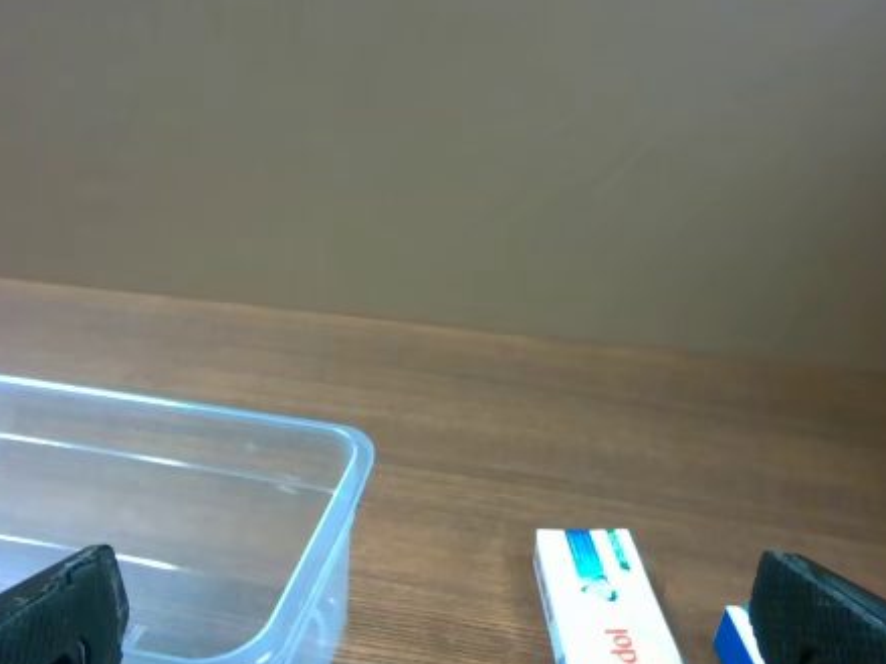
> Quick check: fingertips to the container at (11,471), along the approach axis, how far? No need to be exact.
Looks like 20 cm.
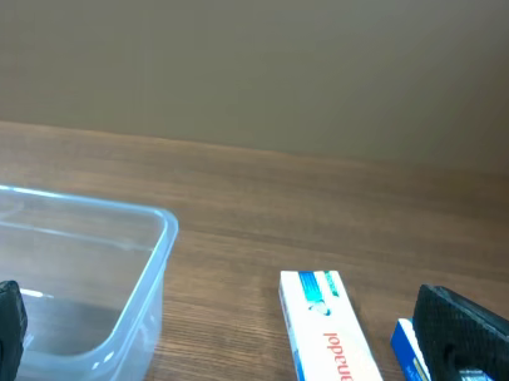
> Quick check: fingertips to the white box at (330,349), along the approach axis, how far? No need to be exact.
Looks like 13 cm.
